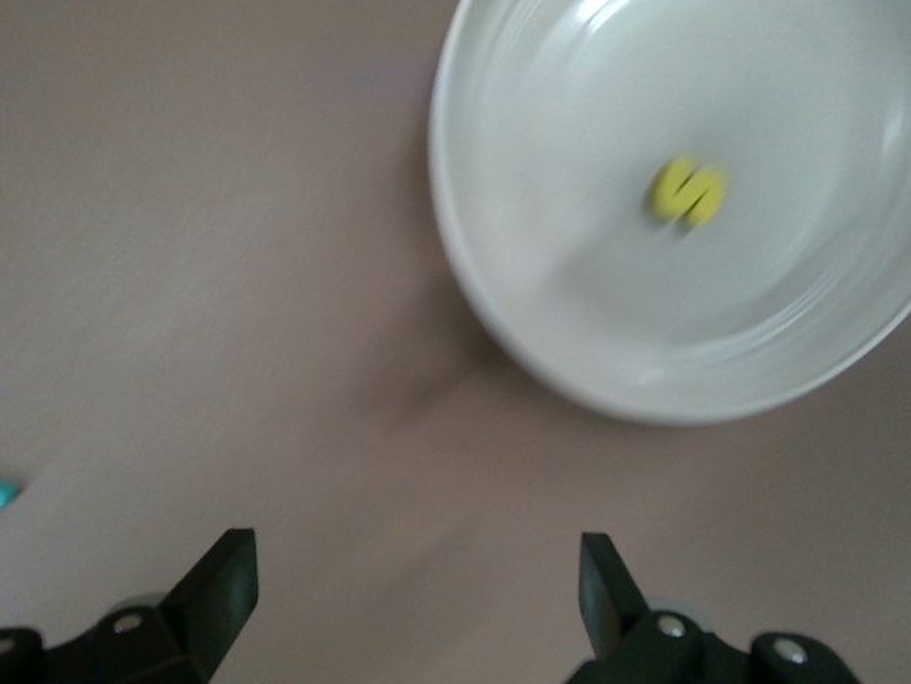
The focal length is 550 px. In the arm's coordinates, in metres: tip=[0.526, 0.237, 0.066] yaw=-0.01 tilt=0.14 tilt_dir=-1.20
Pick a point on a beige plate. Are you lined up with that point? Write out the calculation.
Beige plate: at (513, 305)
Going straight down, the gripper lands at: (423, 443)
Offset right in the picture: about 0.035 m
Offset up in the picture: about 0.062 m
Picture right, in the arm's axes = (cos(yaw), sin(yaw)) = (cos(-0.01), sin(-0.01)) = (1.000, -0.010)
Picture up, in the arm's axes = (-sin(yaw), cos(yaw)) = (0.010, 1.000)
Move = offset right * picture right + offset up * picture up = 0.035 * (1.000, -0.010) + 0.062 * (0.010, 1.000) = (0.036, 0.062) m
New position = tip + move = (0.526, 0.237) + (0.036, 0.062) = (0.562, 0.299) m
Length of the move = sqrt(0.036^2 + 0.062^2) = 0.072 m
Lined up (within 0.02 m)? 0.072 >= 0.02, so no
